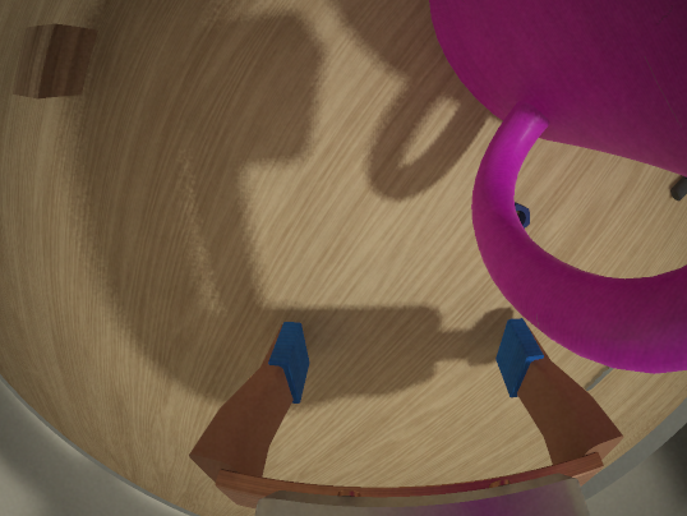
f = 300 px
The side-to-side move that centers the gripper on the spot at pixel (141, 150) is 102 mm left.
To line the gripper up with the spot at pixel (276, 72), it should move 44 mm left and 101 mm up.
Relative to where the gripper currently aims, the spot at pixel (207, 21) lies 69 mm left and 125 mm up.
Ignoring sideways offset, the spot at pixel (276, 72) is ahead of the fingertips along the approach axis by 9 mm.
